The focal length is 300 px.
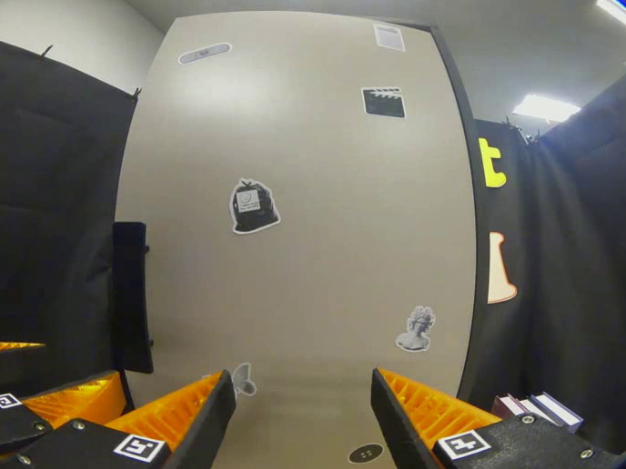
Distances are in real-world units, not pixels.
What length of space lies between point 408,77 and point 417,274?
25.3cm

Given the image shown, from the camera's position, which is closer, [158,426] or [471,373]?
[158,426]

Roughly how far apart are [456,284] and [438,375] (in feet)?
0.364

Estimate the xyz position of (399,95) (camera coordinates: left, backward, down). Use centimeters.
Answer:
(-9.7, -27.6, -17.4)

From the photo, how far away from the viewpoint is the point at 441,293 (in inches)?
10.22

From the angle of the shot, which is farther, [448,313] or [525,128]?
[525,128]

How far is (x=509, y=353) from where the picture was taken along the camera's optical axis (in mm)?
779

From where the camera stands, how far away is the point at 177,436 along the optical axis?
74 millimetres

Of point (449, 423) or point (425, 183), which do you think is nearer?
point (449, 423)

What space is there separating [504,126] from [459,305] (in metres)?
1.489

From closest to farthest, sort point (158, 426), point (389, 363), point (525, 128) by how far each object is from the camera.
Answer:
point (158, 426)
point (389, 363)
point (525, 128)

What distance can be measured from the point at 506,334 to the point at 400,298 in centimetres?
88.6

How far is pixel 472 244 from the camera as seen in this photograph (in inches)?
10.49

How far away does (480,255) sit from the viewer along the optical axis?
0.861 feet

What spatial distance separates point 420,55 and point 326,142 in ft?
0.685

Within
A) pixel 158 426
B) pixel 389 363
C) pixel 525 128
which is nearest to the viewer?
pixel 158 426

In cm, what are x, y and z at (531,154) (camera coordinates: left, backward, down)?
(-106.9, -106.3, -45.5)

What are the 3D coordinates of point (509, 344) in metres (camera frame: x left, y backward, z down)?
(-0.708, -0.791, 0.432)

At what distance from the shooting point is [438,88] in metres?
0.282

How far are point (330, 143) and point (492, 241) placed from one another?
976 millimetres

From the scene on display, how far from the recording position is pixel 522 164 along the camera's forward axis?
1.089 m

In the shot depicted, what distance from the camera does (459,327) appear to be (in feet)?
0.843

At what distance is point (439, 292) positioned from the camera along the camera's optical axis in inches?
10.21
